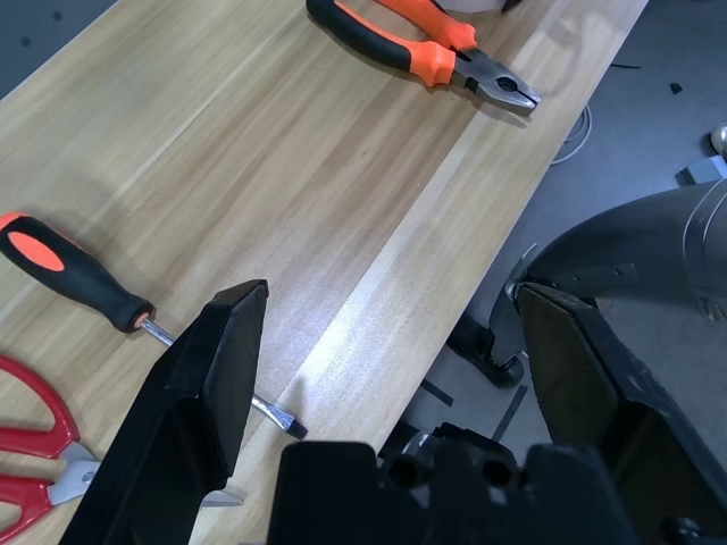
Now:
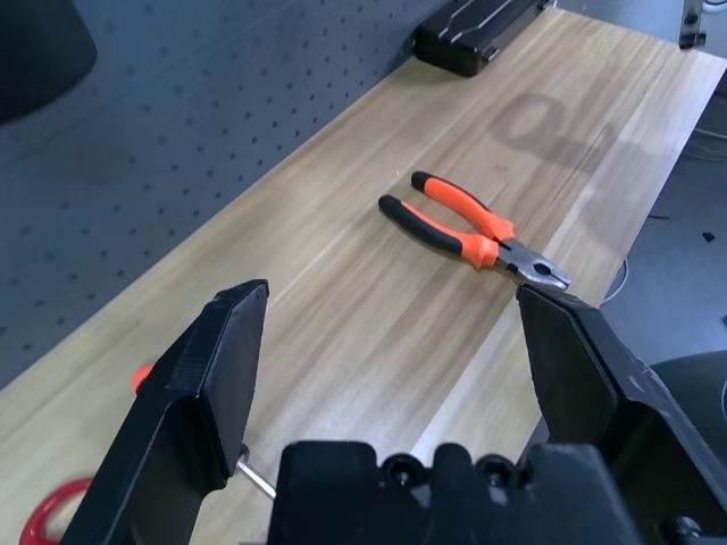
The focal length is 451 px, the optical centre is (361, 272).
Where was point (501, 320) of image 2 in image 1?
[454, 150]
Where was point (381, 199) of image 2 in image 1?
[309, 0]
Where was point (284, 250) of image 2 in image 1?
[187, 68]
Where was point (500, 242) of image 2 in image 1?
[458, 52]
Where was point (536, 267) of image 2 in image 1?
[500, 82]
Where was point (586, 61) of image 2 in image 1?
out of view
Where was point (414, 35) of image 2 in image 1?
out of view
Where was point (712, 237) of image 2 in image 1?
[679, 89]
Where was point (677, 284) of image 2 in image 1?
[637, 139]
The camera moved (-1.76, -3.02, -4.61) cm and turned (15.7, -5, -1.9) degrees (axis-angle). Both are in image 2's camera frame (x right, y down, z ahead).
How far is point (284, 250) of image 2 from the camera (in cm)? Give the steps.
In image 1: (187, 68)
Lens distortion: small
With the camera's turn undone = (187, 68) rotated by (-15.7, 5, 1.9) degrees = (247, 203)
Disparity in y = 203 − 250 = -47 px
Pixels from centre = 203 − 272 = -69 px
Depth = (focal length × move down − pixels from centre × move ahead) ÷ disparity = (451 × (-3.02) − (-69) × (-4.61)) ÷ (-47) = (-1362.02 − 318.09) ÷ (-47) = -1680.11 ÷ (-47) = 35.7 cm
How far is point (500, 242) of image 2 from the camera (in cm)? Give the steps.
In image 1: (458, 52)
Lens distortion: small
With the camera's turn undone = (458, 52) rotated by (-15.7, 5, 1.9) degrees = (495, 191)
Disparity in y = 191 − 242 = -51 px
Pixels from centre = 191 − 272 = -81 px
Depth = (focal length × move down − pixels from centre × move ahead) ÷ disparity = (451 × (-3.02) − (-81) × (-4.61)) ÷ (-51) = (-1362.02 − 373.41) ÷ (-51) = -1735.43 ÷ (-51) = 34.0 cm
